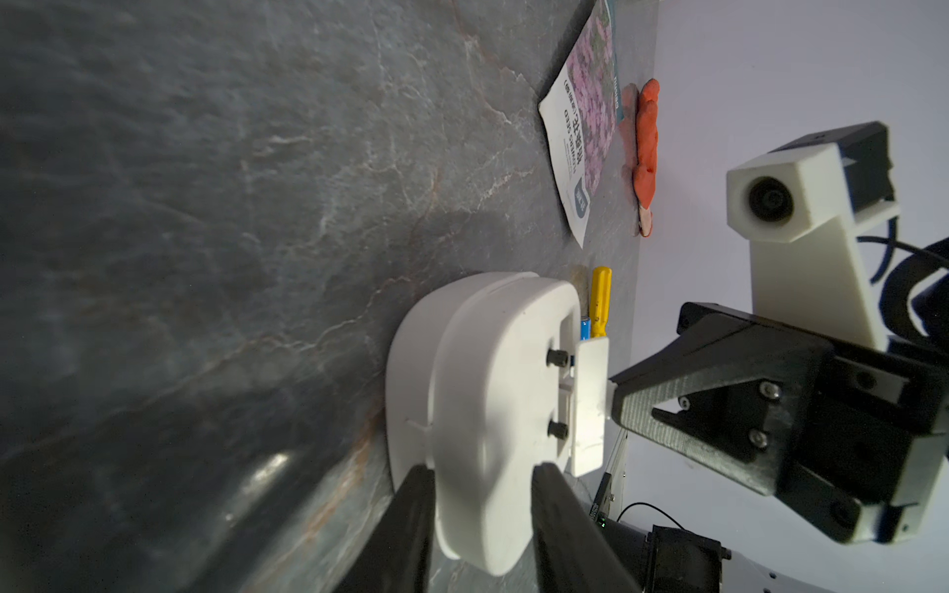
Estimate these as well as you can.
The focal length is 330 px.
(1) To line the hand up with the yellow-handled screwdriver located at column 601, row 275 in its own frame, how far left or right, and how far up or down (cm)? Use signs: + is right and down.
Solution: (+11.1, +3.5)
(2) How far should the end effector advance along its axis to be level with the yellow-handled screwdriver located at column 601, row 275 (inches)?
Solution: 8.4
